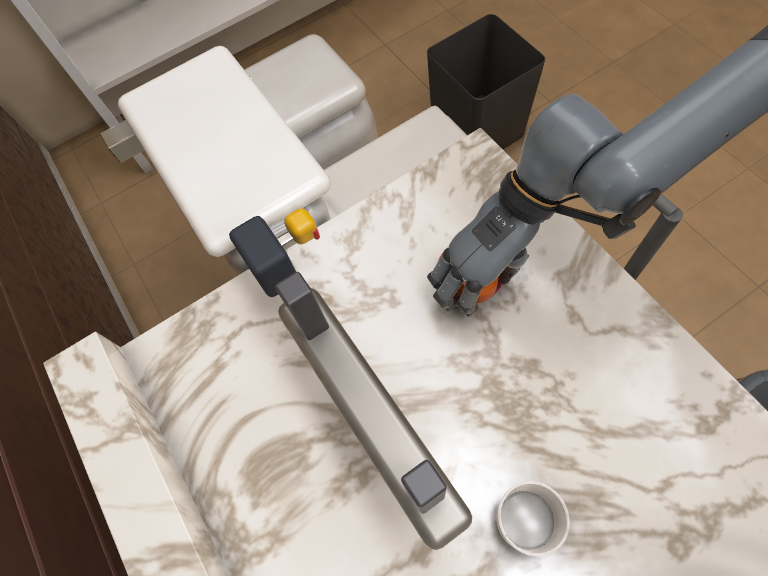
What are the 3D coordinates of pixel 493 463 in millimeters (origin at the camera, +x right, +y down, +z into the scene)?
(125, 200, 630)

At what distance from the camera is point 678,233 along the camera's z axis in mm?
1692

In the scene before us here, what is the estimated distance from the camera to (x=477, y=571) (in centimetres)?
58.6

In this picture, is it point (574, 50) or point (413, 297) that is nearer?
point (413, 297)

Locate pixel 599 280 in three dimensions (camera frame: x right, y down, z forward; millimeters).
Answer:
(279, -10, 714)

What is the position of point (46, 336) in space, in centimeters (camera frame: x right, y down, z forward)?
(-66.4, 9.5, 108.4)

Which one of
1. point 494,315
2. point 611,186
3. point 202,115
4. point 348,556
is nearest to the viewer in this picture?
point 611,186

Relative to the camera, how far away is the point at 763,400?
1.227m

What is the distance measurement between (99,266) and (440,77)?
4.006ft

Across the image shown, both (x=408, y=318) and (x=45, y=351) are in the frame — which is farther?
(x=45, y=351)

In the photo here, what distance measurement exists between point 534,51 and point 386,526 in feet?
4.811

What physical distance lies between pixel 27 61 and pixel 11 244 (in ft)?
3.034

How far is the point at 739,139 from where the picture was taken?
1.817m

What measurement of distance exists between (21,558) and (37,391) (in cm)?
34.3

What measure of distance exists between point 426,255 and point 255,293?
23.8cm

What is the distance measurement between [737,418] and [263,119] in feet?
2.396

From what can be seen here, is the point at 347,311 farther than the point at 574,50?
No

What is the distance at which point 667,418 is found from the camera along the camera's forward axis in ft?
2.082

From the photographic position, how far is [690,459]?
0.614 metres

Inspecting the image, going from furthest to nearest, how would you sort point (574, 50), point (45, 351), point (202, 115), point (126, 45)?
1. point (574, 50)
2. point (126, 45)
3. point (45, 351)
4. point (202, 115)

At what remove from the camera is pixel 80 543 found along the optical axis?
777 mm

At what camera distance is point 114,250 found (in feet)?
6.038

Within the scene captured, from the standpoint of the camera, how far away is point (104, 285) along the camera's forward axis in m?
1.692
